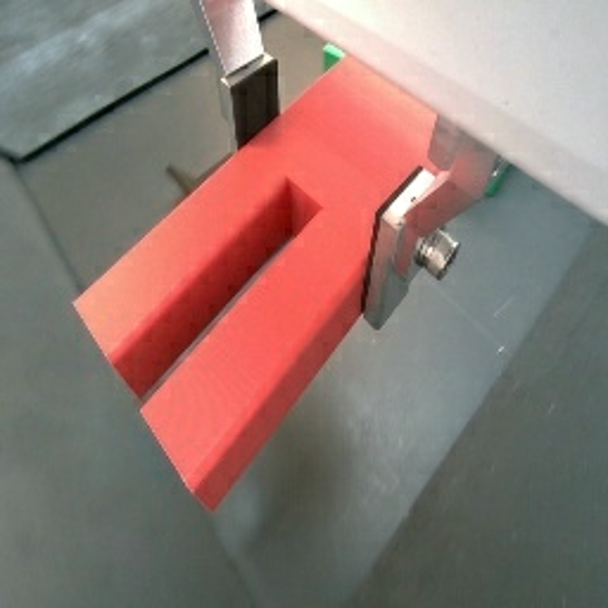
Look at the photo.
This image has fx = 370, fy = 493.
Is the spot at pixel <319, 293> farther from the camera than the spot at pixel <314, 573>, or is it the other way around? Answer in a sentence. Looking at the spot at pixel <319, 293> and the spot at pixel <314, 573>, the one further back is the spot at pixel <314, 573>.
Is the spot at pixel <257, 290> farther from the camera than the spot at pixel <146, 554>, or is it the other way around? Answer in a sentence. Looking at the spot at pixel <257, 290> and the spot at pixel <146, 554>, the one further back is the spot at pixel <146, 554>.
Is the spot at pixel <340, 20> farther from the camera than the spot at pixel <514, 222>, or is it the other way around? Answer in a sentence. Looking at the spot at pixel <340, 20> and the spot at pixel <514, 222>, the one further back is the spot at pixel <514, 222>.
